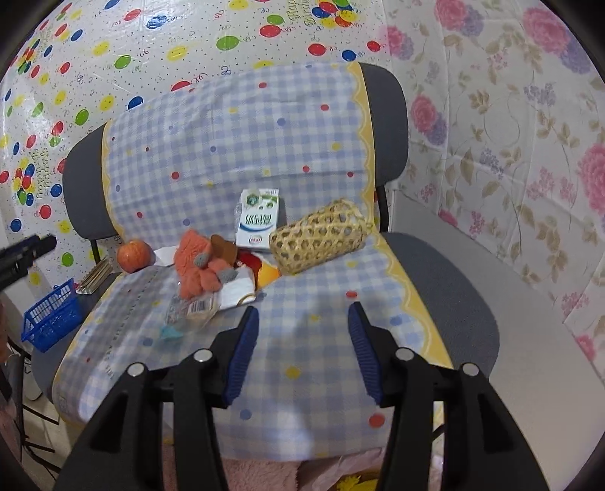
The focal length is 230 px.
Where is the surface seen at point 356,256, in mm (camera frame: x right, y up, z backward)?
(89, -3, -375)

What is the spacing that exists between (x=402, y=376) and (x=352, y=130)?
0.409m

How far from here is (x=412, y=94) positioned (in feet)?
1.585

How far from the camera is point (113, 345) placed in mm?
238

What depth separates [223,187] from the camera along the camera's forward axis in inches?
15.90

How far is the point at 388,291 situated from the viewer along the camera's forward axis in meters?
0.294

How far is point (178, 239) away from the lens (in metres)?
0.437

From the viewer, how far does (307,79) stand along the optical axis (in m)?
0.344

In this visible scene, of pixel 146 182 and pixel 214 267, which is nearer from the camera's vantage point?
pixel 214 267

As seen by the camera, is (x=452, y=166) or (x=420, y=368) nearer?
(x=420, y=368)

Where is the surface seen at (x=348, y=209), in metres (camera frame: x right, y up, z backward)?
(0.070, 0.068, -0.343)

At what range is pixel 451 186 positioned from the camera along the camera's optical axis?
48.4 cm

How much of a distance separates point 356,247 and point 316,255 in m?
0.077

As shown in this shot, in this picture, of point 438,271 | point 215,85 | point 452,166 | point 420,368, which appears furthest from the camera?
point 452,166

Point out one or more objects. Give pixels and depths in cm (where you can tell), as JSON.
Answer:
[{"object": "crushed clear plastic bottle", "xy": [189, 312]}, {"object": "blue checked cloth", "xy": [234, 151], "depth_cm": 37.7}, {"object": "white milk carton", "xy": [258, 218], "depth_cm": 39.1}, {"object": "woven bamboo holder", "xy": [321, 236], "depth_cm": 32.8}, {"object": "blue plastic basket", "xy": [52, 315]}, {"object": "orange glove", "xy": [200, 264], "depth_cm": 31.6}]

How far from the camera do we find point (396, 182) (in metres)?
0.710

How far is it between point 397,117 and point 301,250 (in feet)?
1.031

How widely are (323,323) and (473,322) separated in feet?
0.622
